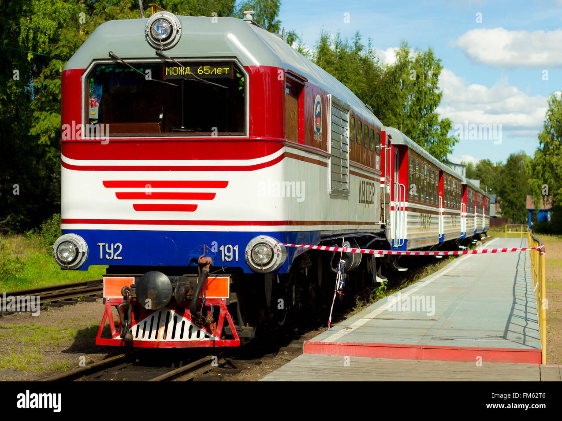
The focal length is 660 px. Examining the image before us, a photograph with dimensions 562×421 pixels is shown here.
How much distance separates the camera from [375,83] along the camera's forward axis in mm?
42685

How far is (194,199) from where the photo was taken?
7118mm

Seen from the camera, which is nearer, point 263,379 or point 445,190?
point 263,379

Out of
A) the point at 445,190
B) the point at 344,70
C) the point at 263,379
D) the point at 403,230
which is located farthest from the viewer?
the point at 344,70

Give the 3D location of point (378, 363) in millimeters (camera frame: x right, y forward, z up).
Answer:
(1073, 7234, -1674)

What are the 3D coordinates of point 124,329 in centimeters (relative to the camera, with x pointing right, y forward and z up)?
(-166, 703, -127)

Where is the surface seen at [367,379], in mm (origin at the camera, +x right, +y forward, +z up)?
(839, 6379, -1634)

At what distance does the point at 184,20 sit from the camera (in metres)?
7.36

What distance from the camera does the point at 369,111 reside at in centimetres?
1300

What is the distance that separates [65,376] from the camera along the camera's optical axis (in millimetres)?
6680

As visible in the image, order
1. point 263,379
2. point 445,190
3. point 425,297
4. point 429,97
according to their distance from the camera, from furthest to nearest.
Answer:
point 429,97 → point 445,190 → point 425,297 → point 263,379

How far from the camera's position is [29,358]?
802cm

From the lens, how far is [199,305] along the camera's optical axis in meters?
6.98

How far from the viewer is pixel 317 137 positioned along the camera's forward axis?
8344mm

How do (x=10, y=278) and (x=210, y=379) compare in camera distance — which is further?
(x=10, y=278)

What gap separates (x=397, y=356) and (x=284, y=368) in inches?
58.2

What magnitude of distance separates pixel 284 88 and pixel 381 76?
124 ft

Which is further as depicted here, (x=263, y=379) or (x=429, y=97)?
(x=429, y=97)

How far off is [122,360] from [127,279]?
114cm

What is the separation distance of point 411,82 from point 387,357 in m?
45.4

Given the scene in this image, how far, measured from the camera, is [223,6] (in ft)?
121

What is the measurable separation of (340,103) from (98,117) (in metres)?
3.55

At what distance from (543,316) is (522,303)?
4688 mm
